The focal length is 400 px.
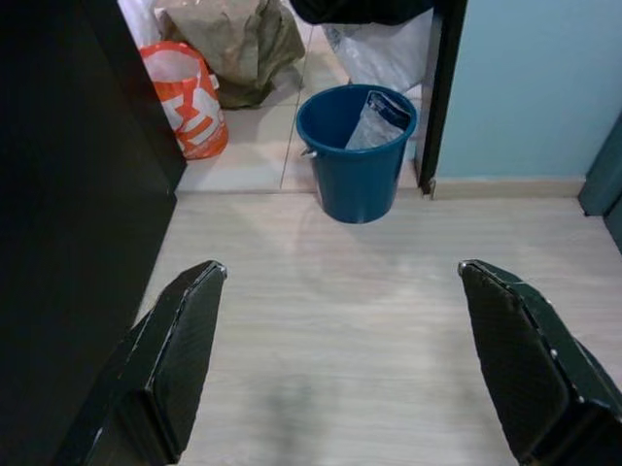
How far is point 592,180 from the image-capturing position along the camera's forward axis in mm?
1032

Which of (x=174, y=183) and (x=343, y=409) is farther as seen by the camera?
(x=174, y=183)

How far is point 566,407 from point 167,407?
0.070m

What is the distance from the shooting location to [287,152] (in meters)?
1.374

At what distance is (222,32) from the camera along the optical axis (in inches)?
52.31

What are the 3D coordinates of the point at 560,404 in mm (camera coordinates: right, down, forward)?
(42, 29, 68)

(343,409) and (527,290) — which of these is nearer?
(527,290)

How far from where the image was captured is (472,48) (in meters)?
0.830

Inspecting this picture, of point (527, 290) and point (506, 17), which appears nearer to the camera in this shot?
point (527, 290)

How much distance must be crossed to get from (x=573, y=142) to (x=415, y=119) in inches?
16.09

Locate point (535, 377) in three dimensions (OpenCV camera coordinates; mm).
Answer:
(42, 27, 74)

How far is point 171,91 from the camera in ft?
3.834

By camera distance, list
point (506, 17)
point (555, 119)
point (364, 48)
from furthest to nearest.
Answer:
point (364, 48), point (555, 119), point (506, 17)

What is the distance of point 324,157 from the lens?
93.6 centimetres

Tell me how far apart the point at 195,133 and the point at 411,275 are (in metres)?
0.820

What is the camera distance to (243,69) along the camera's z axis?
135.1cm

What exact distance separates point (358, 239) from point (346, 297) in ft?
0.607

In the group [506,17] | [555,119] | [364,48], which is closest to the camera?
[506,17]

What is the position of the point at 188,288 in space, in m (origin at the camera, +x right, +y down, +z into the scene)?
(-0.028, 0.013, 0.090)

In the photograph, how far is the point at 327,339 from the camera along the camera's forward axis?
91.2 centimetres

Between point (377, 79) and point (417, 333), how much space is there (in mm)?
743

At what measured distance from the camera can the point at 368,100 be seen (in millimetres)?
1067

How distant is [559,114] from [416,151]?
39.1 centimetres
